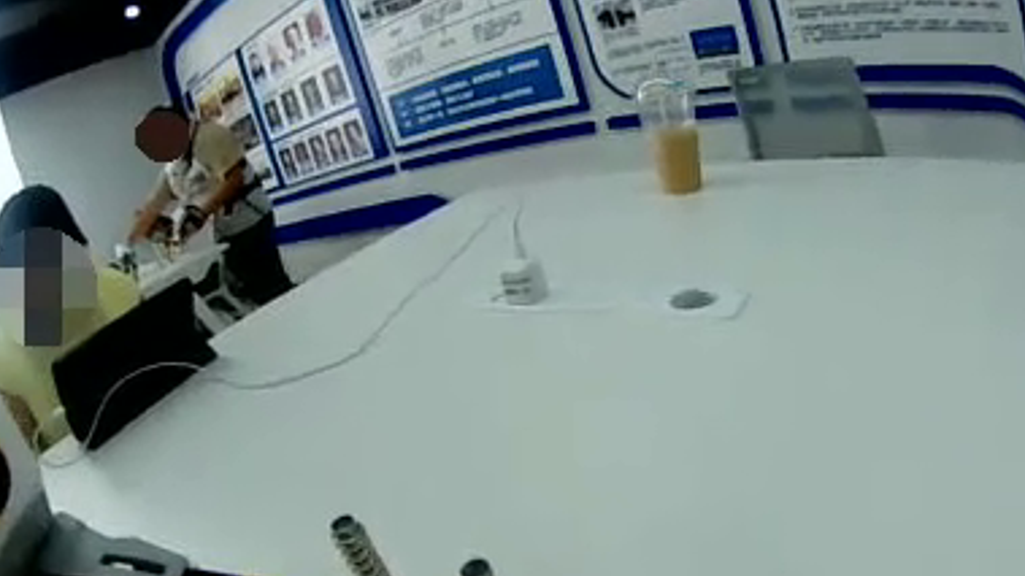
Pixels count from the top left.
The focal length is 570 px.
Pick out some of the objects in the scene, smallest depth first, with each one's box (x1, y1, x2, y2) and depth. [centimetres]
- white charger: [500, 257, 549, 306]; 54.2 cm
- black laptop: [51, 279, 216, 449]; 61.4 cm
- gray chair: [730, 57, 884, 160]; 136.3 cm
- gray chair: [195, 257, 254, 335]; 229.4 cm

